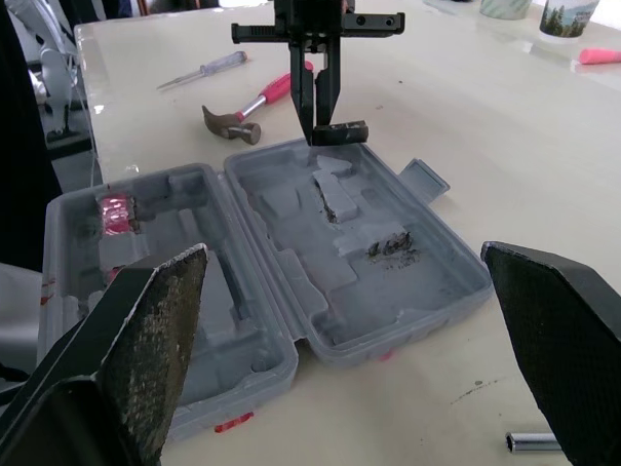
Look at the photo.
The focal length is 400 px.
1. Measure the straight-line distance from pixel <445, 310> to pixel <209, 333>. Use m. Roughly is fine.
It's about 0.13 m.
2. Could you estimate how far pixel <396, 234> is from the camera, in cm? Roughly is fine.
Looks like 27 cm.
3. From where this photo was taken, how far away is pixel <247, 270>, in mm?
Around 247 mm.
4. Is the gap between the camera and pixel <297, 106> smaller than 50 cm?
yes
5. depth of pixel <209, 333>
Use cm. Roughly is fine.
Roughly 22 cm.
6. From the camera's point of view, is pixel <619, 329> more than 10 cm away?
no
